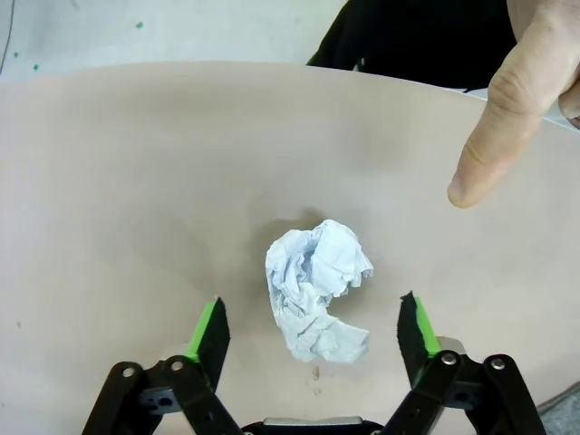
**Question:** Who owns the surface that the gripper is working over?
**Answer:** The photo doesn't show who owns it, so I can't tell.

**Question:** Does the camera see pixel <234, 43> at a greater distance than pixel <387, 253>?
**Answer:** yes

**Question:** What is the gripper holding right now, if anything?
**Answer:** Nothing; its jaws are open.

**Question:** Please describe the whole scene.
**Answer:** A crumpled, pale bluish-white piece of paper or tissue lies on a light beige surface with a curved edge. Two black gripper jaws with green strips reach in from the bottom, open on either side. At the upper right, part of a person's hand is visible with a finger pointing down over the surface, and there is something black behind the far edge.

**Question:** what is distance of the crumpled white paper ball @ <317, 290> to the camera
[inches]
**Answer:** approx. 5.6 inches

